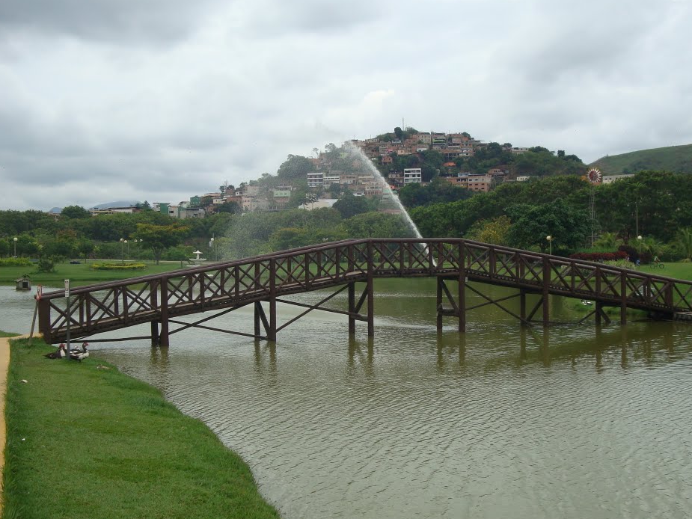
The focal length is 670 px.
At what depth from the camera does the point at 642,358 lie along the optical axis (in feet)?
84.5

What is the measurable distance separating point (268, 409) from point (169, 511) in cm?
800

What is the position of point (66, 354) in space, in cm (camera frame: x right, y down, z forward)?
(-887, 303, 2129)

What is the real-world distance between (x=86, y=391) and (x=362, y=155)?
4108 centimetres

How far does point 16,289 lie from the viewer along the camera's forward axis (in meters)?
57.7

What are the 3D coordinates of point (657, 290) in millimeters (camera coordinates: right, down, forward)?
(16532, 1649, 35392)

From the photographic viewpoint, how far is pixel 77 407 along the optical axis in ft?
48.5

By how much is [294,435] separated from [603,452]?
687 cm

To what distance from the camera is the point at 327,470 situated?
13.2m

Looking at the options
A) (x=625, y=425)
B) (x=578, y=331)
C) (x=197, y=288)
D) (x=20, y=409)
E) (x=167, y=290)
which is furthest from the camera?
(x=197, y=288)

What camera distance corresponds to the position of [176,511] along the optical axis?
9940 millimetres

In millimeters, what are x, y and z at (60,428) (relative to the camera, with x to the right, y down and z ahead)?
(-5466, 3241, 12825)

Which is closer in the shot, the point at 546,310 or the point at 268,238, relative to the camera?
the point at 546,310

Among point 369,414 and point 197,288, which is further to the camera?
point 197,288

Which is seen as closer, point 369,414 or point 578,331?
point 369,414

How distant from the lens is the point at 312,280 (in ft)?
102

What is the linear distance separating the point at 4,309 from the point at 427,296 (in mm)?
29124

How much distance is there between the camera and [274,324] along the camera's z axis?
30.0 m

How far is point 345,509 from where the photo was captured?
11403mm

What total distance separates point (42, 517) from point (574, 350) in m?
23.5

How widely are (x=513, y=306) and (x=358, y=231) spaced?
3322cm

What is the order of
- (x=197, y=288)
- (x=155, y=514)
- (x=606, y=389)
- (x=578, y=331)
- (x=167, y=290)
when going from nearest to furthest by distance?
(x=155, y=514), (x=606, y=389), (x=167, y=290), (x=578, y=331), (x=197, y=288)

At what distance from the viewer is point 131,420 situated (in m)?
14.5
